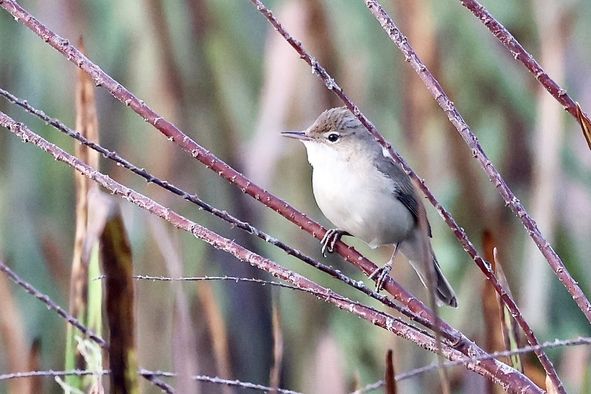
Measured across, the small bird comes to 53 mm.
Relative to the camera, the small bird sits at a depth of 551 mm.
